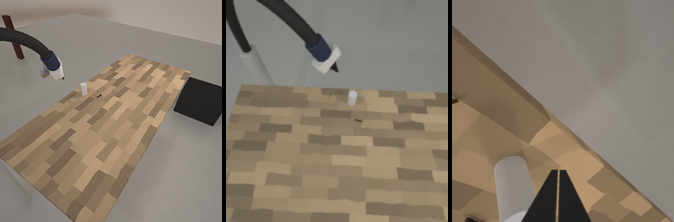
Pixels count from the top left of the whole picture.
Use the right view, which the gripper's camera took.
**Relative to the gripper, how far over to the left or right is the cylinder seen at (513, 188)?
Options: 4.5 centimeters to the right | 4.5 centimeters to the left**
4.5 centimeters to the left

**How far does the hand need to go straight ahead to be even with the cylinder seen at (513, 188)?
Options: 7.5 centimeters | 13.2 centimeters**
7.5 centimeters

